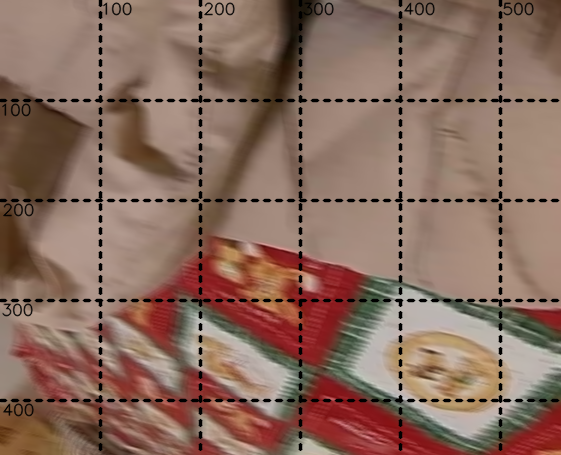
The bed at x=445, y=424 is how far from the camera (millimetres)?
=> Around 197 mm.
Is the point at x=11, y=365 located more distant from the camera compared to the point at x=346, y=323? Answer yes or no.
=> Yes.
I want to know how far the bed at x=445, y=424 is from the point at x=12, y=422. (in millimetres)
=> Around 1569 mm.
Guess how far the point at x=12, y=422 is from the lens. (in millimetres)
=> Around 1272 mm.
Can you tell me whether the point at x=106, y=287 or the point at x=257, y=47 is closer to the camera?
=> The point at x=257, y=47.
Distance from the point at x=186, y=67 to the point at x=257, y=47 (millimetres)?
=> Around 16 mm.
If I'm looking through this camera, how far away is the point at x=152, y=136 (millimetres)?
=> Around 109 mm.
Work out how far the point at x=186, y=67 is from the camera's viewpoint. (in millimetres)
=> Around 93 mm.
